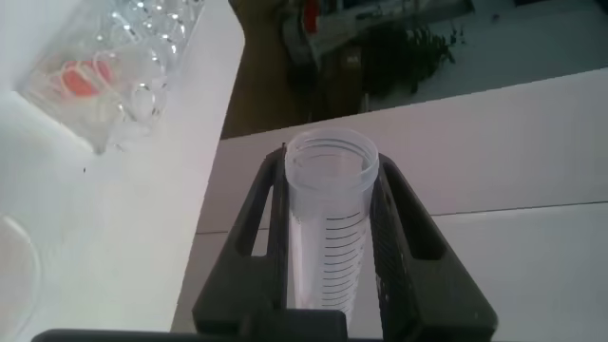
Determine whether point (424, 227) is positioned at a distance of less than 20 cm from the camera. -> yes
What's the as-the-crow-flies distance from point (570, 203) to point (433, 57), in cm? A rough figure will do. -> 228 cm
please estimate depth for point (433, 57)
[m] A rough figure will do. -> 2.78 m
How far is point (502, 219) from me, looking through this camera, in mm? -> 916 mm
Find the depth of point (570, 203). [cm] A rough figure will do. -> 86 cm
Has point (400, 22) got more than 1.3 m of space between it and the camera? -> yes
